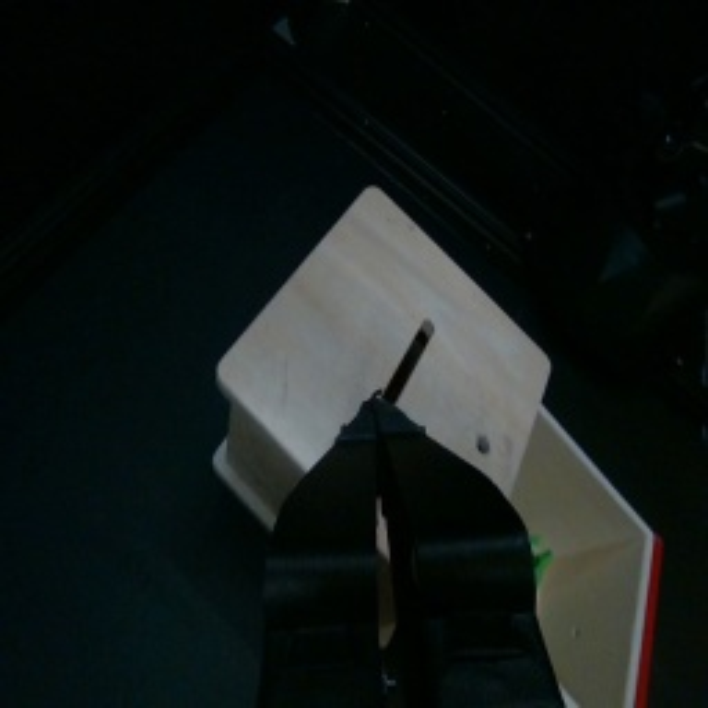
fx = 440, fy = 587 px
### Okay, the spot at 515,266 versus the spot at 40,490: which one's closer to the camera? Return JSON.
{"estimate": "spot at 40,490"}

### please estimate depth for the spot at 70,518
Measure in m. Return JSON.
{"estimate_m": 0.316}

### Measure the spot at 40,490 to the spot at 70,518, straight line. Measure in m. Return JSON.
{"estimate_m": 0.028}

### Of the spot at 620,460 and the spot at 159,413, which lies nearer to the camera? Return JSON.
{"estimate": "spot at 159,413"}

